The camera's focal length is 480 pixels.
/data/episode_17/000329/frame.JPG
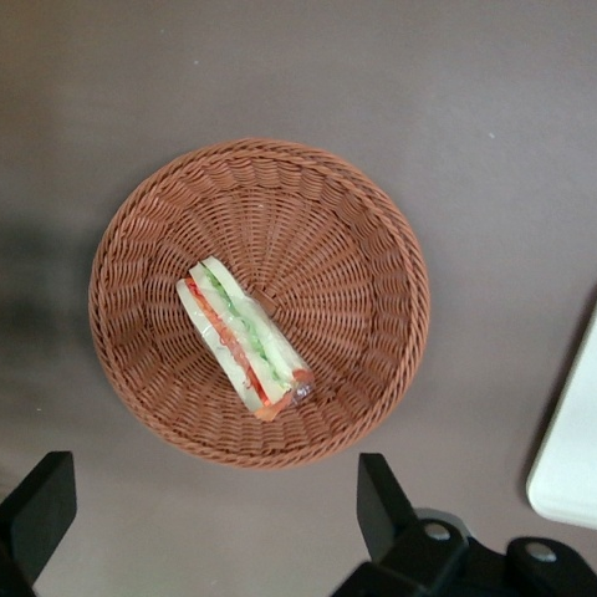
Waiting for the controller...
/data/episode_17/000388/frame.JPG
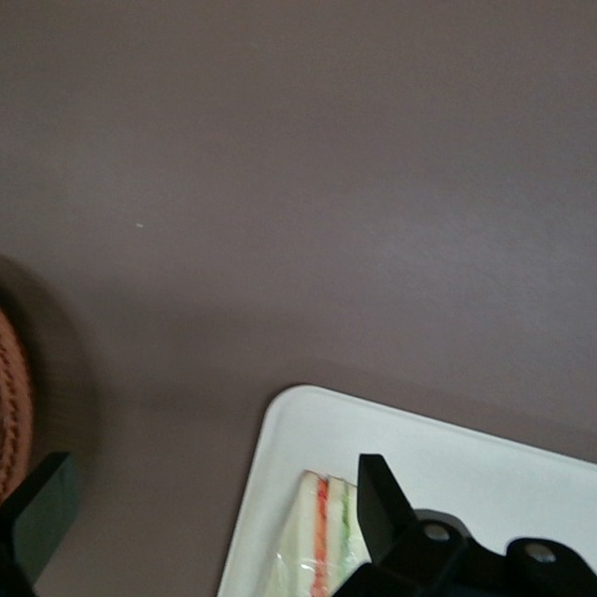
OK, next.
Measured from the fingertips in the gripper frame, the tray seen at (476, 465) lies 18.1 centimetres to the right, 10.2 centimetres down and 18.5 centimetres forward.
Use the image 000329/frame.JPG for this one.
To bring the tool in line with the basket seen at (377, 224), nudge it right.
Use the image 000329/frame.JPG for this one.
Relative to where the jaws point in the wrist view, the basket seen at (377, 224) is 7.8 centimetres up.
